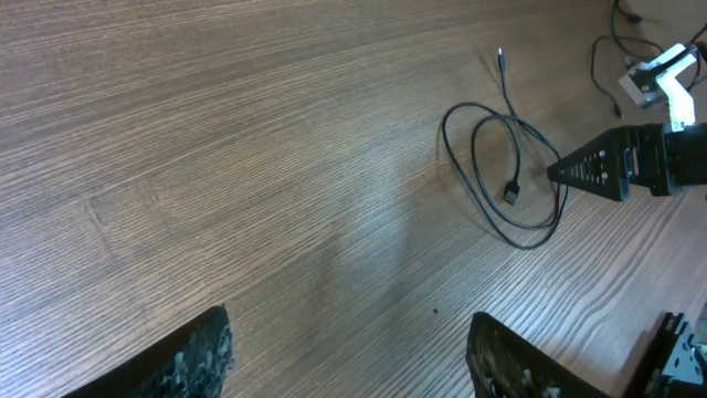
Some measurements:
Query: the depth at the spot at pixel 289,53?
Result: I'd estimate 0.324 m.
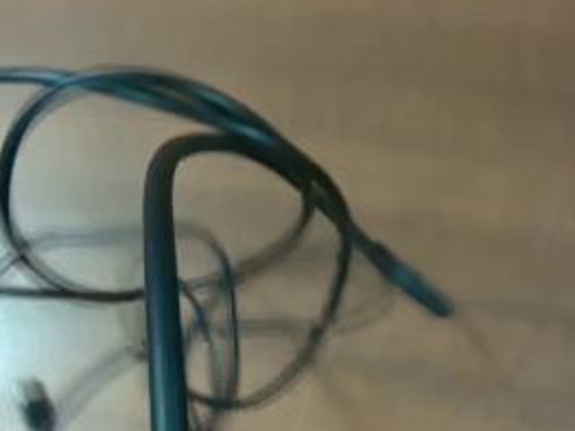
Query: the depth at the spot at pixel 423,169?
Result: I'd estimate 0.440 m.
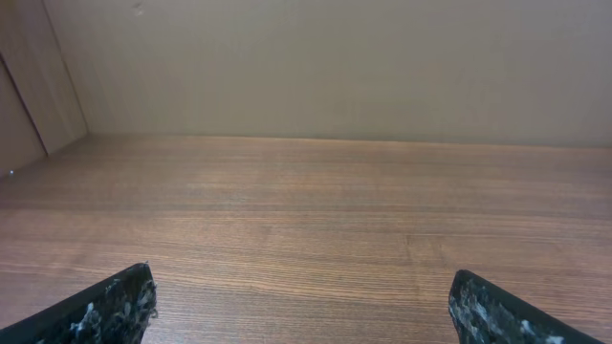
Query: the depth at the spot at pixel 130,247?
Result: I'd estimate 0.359 m.
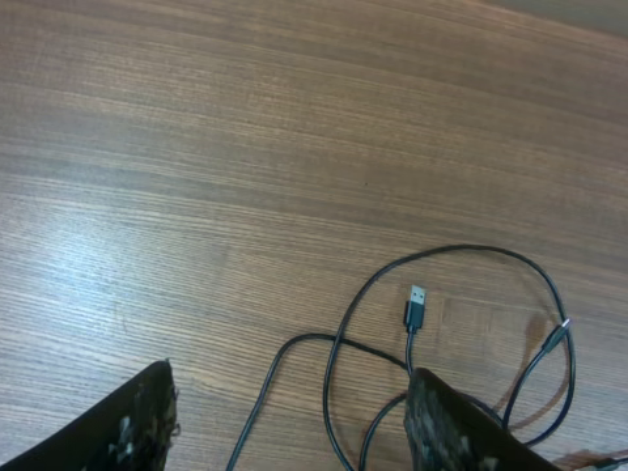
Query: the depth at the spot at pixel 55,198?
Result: I'd estimate 0.298 m.
